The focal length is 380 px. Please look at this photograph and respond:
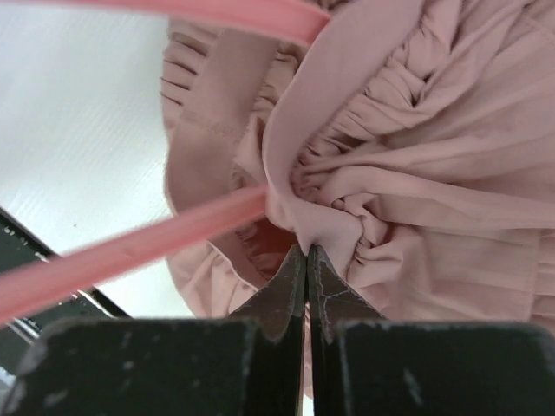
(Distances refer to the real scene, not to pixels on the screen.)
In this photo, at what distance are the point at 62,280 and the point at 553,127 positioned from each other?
291 millimetres

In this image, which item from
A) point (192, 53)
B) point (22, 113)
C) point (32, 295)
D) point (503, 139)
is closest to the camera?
point (32, 295)

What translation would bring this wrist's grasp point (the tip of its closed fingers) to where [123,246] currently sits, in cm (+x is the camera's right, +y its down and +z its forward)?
(-7.1, -0.2, 0.1)

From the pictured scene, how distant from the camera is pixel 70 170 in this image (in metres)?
0.325

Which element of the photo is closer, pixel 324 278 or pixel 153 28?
pixel 324 278

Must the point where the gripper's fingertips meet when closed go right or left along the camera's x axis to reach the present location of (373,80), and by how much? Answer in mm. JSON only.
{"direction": "right", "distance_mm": 45}

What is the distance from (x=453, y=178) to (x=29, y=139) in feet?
1.094

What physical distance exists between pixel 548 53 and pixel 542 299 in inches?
6.93

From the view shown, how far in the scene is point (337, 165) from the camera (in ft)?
0.749

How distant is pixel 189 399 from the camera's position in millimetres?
31

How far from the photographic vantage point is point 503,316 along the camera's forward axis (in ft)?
0.812

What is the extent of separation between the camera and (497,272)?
254 mm

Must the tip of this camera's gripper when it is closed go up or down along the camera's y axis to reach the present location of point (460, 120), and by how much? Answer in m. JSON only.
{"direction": "up", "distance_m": 0.074}

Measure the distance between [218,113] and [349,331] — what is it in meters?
0.226

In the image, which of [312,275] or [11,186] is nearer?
[312,275]

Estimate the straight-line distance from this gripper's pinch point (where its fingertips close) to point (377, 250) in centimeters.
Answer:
9.1

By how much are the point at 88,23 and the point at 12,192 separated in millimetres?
156

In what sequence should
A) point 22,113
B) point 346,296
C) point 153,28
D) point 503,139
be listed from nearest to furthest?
point 346,296 → point 503,139 → point 153,28 → point 22,113

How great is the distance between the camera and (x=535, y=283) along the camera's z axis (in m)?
0.257

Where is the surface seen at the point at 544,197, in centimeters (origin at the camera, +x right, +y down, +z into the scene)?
(18.6, -0.8, 24.4)

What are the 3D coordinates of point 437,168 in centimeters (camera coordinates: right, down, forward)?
(10.3, -2.5, 23.3)

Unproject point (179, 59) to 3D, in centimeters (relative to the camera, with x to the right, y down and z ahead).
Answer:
(-6.5, -10.1, 26.1)

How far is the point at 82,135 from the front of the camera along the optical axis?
1.040ft

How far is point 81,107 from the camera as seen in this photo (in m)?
0.313

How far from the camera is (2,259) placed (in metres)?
0.349

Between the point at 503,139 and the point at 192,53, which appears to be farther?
the point at 192,53

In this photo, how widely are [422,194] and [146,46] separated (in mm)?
232
